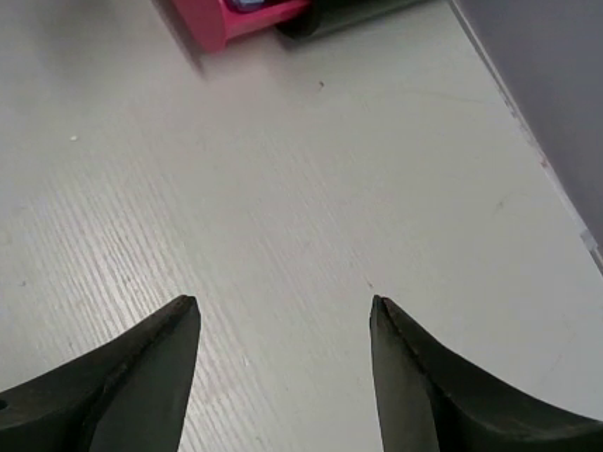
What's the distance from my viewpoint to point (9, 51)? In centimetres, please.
32.7 cm.
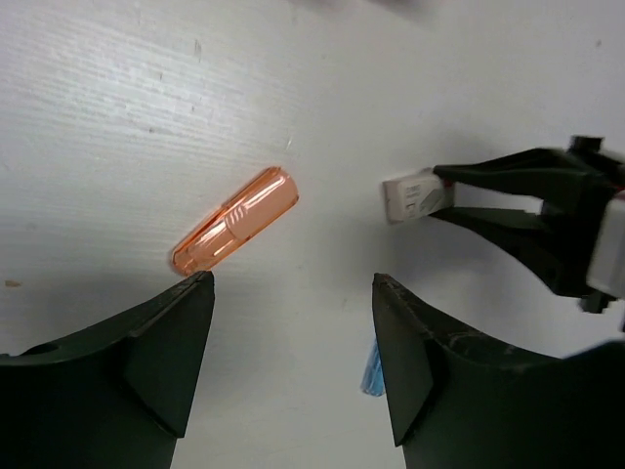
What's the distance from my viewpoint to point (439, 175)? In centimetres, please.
28.4 cm.
